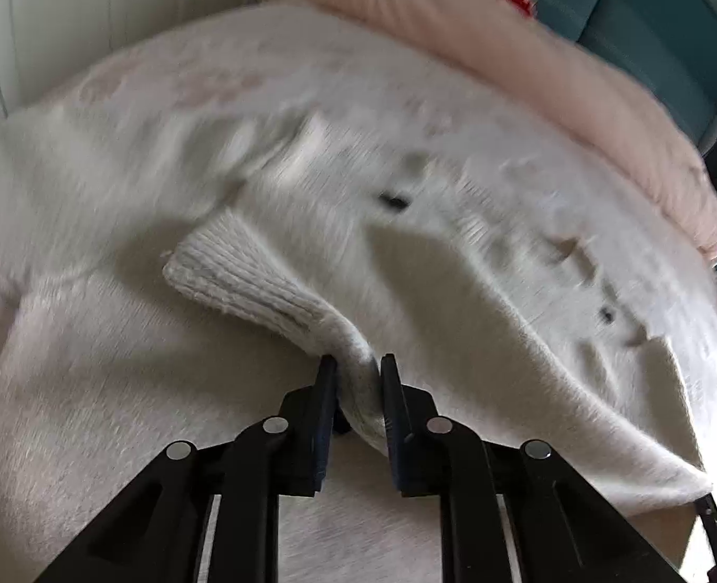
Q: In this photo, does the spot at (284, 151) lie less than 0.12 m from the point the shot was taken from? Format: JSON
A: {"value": false}
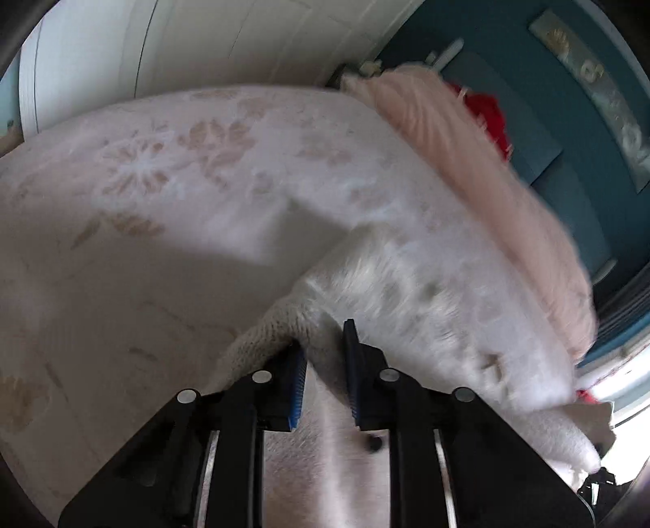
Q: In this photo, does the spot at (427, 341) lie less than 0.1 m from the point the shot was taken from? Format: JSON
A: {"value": false}
